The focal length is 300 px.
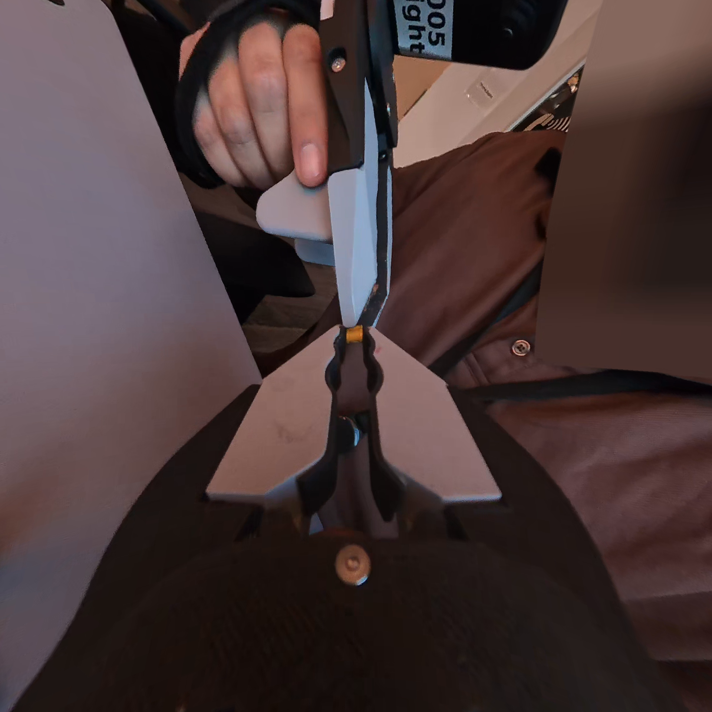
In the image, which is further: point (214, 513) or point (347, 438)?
point (347, 438)

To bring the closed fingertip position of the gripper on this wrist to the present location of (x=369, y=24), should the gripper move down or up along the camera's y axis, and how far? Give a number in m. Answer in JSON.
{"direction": "up", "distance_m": 0.123}

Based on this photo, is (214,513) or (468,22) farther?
(468,22)

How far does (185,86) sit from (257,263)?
20.7 centimetres

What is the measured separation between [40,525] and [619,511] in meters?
0.282

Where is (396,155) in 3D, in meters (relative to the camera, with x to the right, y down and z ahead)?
(0.403, -1.991, 2.968)

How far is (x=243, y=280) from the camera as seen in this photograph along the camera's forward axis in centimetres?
32.2

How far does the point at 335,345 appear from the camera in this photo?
11.6cm

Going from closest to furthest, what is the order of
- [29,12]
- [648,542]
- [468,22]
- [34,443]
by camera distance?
1. [34,443]
2. [468,22]
3. [648,542]
4. [29,12]

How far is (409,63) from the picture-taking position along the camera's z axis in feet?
10.332

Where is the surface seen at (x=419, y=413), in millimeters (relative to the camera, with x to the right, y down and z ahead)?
(18, 16, 84)

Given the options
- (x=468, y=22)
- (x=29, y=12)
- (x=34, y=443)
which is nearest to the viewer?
(x=34, y=443)

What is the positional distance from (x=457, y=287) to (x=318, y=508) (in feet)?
0.703

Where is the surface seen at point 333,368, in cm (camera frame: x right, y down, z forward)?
(-0.8, 0.5, 10.9)

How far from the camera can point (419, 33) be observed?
156mm

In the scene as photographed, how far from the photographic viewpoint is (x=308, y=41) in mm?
133

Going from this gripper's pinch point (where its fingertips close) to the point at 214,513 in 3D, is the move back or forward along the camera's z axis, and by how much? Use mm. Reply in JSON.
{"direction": "back", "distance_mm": 91}

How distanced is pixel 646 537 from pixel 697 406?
8.2cm

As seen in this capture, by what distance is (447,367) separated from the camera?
0.226m

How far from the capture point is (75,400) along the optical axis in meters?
0.128

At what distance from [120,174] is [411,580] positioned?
29.1 cm

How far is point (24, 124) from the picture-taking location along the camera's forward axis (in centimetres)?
17.7

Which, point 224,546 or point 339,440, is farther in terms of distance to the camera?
point 339,440

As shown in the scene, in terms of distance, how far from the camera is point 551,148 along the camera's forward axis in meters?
0.259

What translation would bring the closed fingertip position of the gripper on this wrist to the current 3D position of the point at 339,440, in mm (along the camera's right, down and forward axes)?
(-13, 83, 88)

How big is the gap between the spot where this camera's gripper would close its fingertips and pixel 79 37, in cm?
36.5

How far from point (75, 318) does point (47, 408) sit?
4.7 centimetres
